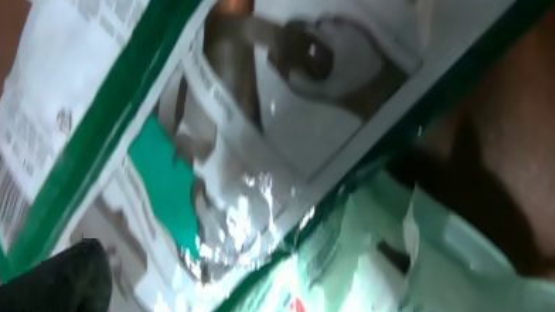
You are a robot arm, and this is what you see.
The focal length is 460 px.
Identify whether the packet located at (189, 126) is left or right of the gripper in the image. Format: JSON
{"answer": "left"}
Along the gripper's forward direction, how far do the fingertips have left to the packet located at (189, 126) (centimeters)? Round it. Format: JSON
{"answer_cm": 4}
